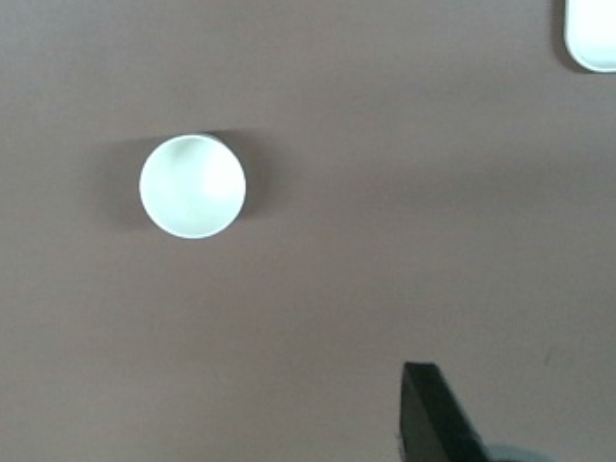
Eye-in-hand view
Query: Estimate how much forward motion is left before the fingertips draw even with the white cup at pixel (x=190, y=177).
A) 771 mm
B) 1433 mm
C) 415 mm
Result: C)
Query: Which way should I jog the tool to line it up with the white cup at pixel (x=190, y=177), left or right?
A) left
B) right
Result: A)
